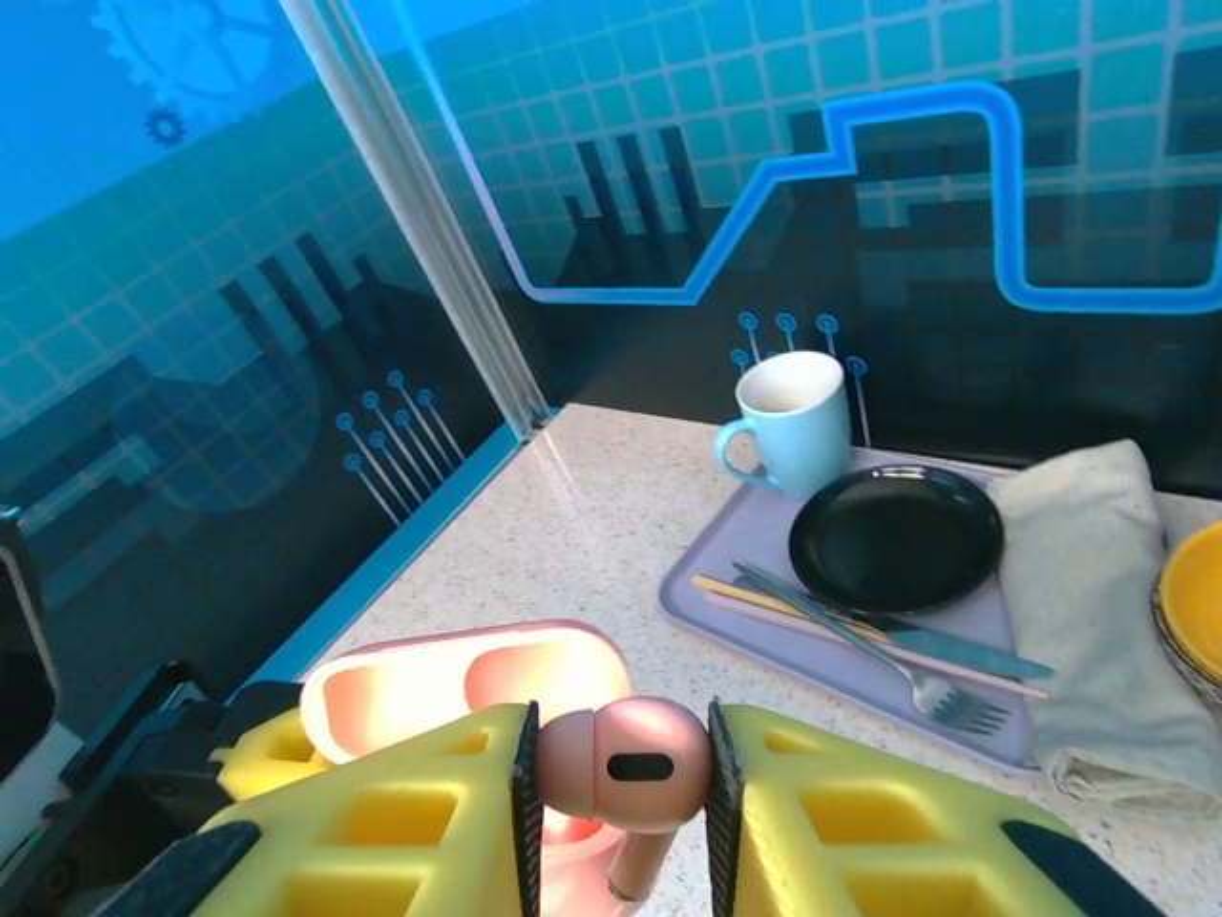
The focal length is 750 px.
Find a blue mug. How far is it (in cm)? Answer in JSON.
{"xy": [791, 421], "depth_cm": 56.6}
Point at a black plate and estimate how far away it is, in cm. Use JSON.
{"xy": [898, 537], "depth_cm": 55.6}
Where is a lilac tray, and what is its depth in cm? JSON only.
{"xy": [747, 537], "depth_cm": 61.9}
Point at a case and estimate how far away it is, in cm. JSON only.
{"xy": [461, 694], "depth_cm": 13.1}
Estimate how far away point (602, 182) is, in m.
0.646
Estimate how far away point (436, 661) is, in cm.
13.0
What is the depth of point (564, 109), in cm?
61.8
